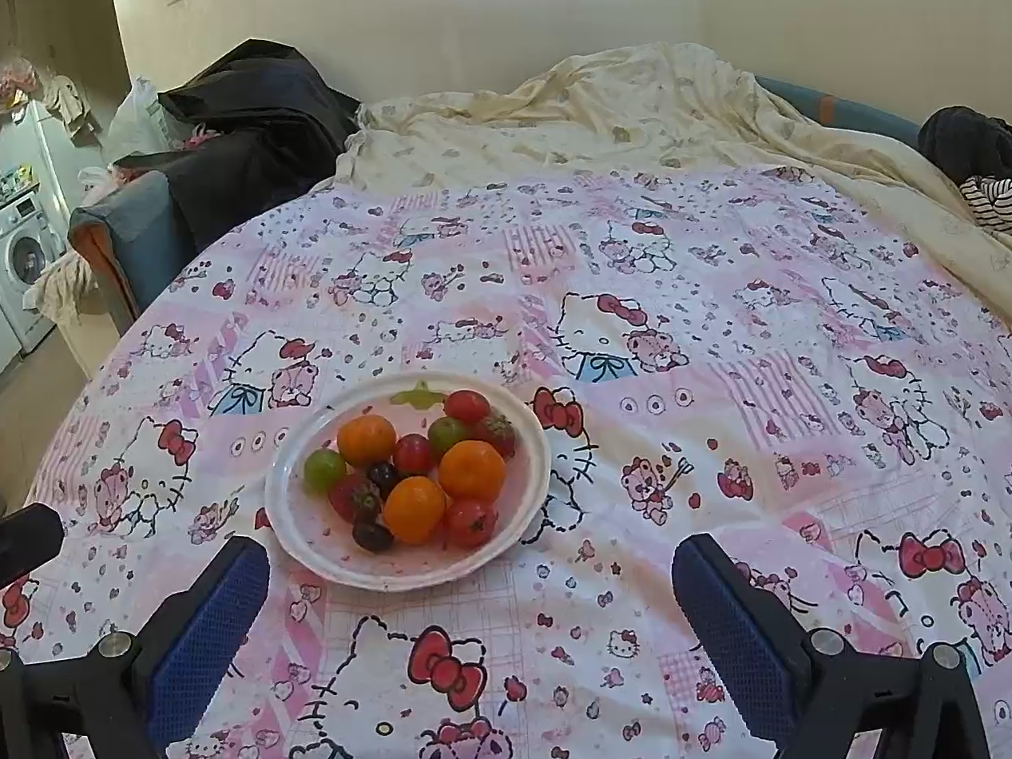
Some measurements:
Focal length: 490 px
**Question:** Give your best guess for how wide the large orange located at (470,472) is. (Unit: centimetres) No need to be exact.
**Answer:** about 4 centimetres

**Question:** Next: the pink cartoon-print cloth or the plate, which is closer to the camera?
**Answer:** the plate

